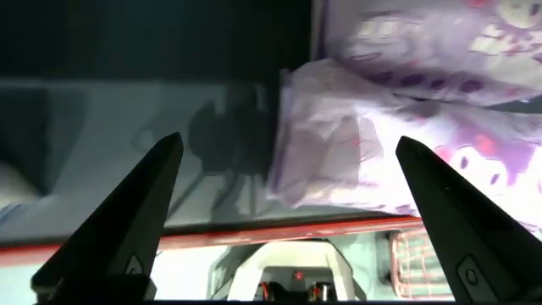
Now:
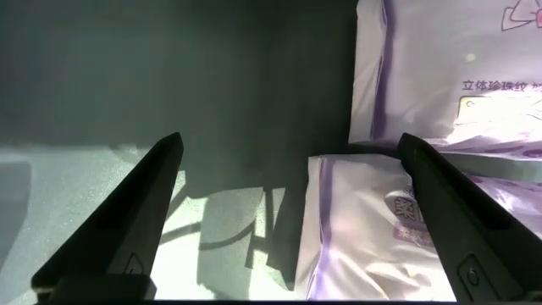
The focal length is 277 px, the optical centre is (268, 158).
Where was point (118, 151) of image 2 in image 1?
[147, 83]
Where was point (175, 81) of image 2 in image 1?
[187, 38]
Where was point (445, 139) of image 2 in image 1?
[354, 52]
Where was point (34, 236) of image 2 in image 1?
[89, 139]
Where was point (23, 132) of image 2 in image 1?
[84, 68]
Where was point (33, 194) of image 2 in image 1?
[89, 110]
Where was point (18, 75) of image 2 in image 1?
[83, 31]
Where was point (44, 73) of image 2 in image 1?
[100, 29]
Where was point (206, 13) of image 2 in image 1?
out of view
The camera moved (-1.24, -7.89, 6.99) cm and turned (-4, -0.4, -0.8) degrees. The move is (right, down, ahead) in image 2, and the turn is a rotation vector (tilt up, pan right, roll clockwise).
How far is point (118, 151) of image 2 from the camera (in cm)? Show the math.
Same point in image 1: (147, 83)
Lens distortion: small
With the camera's turn undone = (147, 83) rotated by (4, 0.4, 0.8) degrees = (148, 60)
Disparity in y = 60 - 151 = -91 px
Pixels from centre = 60 - 158 = -98 px
Depth = (focal length · move down - pixels from centre · move ahead) / disparity = (277 · (-7.89) - (-98) · 6.99) / (-91) = (-2185.53 - (-685.02)) / (-91) = -1500.51 / (-91) = 16.5 cm
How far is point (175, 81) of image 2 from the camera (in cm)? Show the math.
Same point in image 1: (187, 38)
Lens distortion: small
With the camera's turn undone = (187, 38) rotated by (4, 0.4, 0.8) degrees = (188, 13)
Disparity in y = 13 - 81 = -68 px
Pixels from centre = 13 - 158 = -145 px
Depth = (focal length · move down - pixels from centre · move ahead) / disparity = (277 · (-7.89) - (-145) · 6.99) / (-68) = (-2185.53 - (-1013.55)) / (-68) = -1171.98 / (-68) = 17.2 cm
